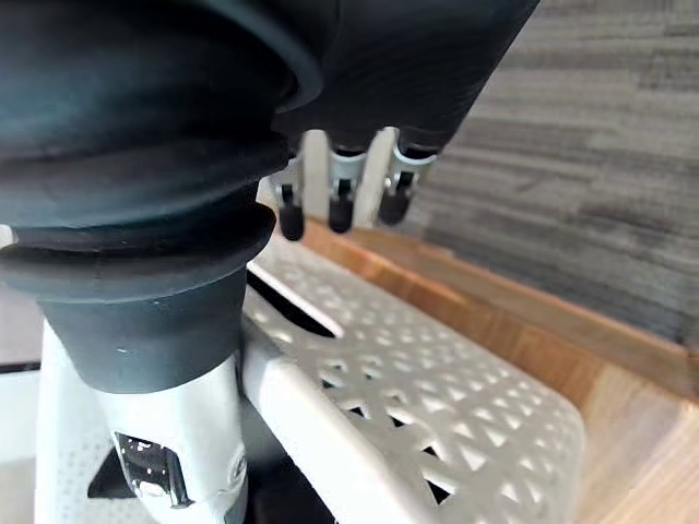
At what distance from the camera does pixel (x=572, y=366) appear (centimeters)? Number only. 24.0
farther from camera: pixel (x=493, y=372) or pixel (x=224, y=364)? pixel (x=493, y=372)
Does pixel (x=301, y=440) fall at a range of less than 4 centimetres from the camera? no
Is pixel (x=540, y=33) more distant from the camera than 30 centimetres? yes
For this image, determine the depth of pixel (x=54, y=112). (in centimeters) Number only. 3.4
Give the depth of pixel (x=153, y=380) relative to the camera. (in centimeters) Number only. 7.3
